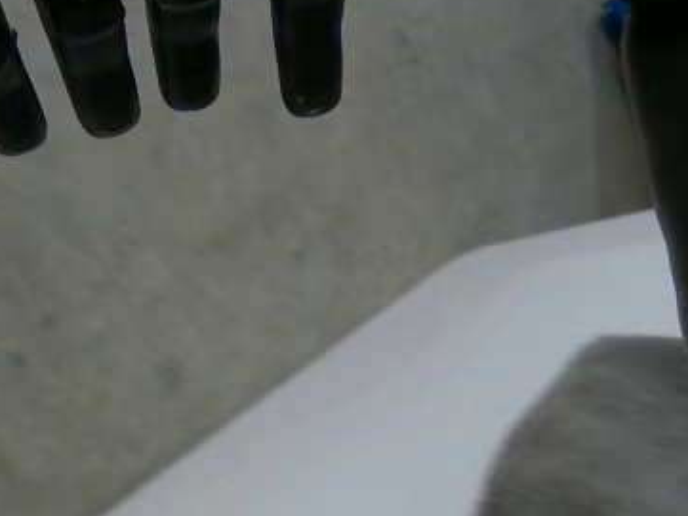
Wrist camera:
> camera to point (591, 145) distance pls
123.4 centimeters
> camera to point (20, 309) distance pls
60.6 centimeters
> camera to point (547, 252) distance pls
79.4 centimeters
> camera to point (262, 507) distance pls
49.3 centimeters
